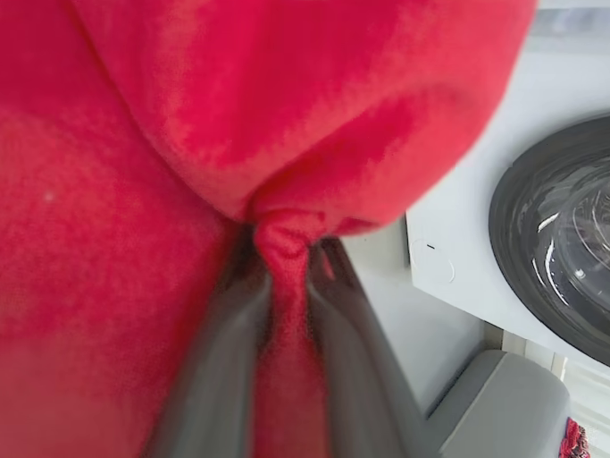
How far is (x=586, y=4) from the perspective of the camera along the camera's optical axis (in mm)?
643

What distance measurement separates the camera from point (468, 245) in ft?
2.892

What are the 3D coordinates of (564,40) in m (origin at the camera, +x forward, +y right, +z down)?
(0.625, 0.371, -0.270)

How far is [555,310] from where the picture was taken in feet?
2.743

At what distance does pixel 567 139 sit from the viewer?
2.113 ft

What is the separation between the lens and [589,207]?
70.2 centimetres

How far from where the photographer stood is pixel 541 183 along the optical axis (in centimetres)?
71.0

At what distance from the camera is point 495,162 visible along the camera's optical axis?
2.496 ft

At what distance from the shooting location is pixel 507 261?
842mm

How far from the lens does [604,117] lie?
604 millimetres
